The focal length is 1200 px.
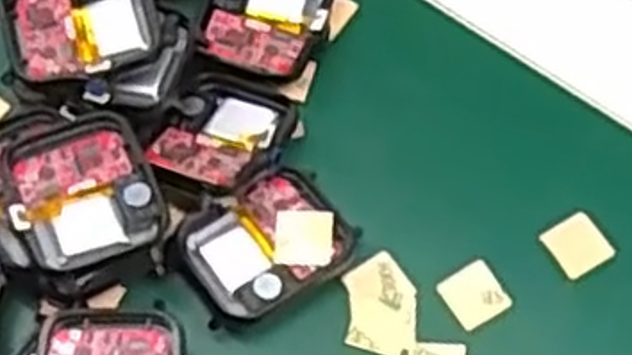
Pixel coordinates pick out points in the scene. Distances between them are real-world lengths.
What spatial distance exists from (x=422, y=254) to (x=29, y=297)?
4.26 inches

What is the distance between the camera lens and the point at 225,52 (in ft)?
1.17

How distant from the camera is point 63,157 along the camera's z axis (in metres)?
0.32

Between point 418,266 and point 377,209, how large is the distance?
0.82 inches

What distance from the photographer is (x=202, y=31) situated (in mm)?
356

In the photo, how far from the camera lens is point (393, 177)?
13.77 inches

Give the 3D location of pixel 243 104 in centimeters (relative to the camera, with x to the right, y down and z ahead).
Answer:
(-2.1, -2.2, 35.2)

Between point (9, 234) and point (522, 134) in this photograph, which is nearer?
point (9, 234)

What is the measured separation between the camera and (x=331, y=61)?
0.37 metres

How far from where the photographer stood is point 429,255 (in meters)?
0.34

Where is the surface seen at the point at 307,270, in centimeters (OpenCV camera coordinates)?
(-0.2, 2.5, 32.7)

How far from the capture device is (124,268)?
328 millimetres

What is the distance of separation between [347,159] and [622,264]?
0.08m

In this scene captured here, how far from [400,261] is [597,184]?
6.2cm

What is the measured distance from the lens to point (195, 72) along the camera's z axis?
0.35m

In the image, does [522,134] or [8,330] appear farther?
[522,134]

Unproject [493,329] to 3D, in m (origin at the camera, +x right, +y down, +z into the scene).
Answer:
(0.048, 0.041, 0.328)

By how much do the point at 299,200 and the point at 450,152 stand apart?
0.05 m

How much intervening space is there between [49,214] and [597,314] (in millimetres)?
150

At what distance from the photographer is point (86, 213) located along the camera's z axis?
0.32 m
